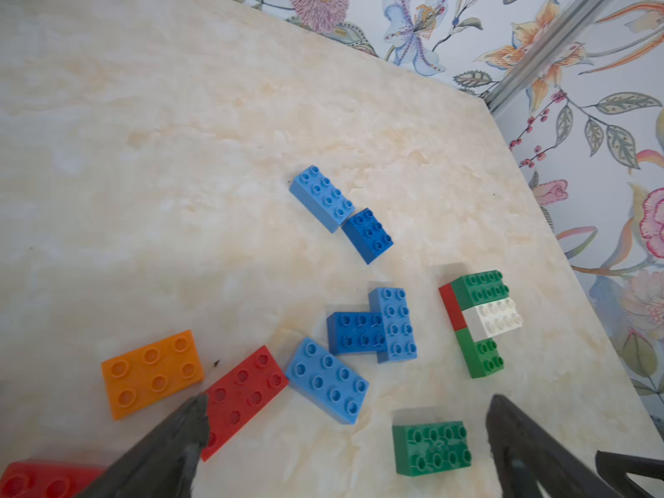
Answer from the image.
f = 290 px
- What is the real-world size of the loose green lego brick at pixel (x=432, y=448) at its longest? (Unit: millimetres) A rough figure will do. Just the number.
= 63
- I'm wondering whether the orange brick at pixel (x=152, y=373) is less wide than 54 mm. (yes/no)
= Yes
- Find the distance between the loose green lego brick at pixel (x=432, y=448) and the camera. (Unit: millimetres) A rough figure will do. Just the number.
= 226
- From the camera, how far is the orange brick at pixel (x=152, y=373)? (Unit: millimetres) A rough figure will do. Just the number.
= 170
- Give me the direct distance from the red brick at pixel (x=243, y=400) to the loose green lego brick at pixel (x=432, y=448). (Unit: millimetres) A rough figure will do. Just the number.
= 151
